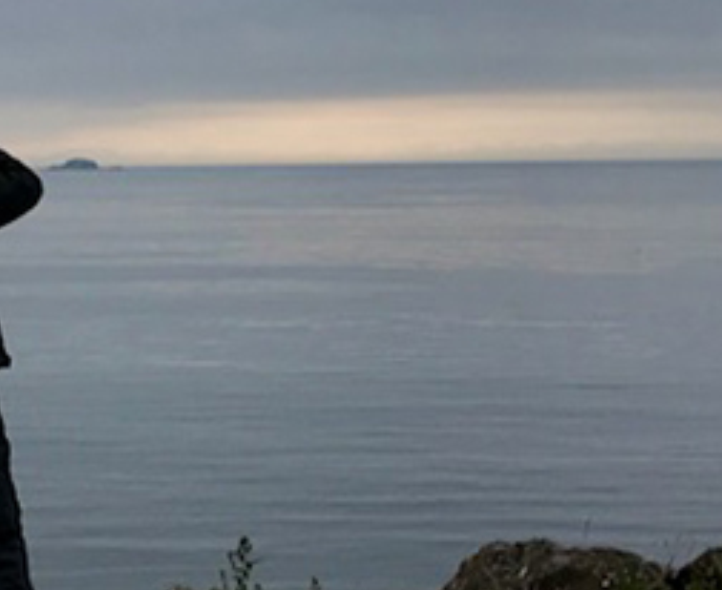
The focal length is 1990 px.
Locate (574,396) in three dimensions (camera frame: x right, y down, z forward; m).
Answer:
(4.80, 2.30, 45.02)

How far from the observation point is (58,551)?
1085 inches

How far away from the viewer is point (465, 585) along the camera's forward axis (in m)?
17.0

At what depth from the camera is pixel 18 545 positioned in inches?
375

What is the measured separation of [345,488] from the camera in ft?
108

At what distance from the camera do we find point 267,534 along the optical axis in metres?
28.8

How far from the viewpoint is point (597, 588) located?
1490cm

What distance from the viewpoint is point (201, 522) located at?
29.8 meters

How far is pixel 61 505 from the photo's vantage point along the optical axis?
103ft

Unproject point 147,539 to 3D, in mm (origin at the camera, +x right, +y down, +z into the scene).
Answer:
(-3047, 3499, 28357)

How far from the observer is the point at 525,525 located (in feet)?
96.0
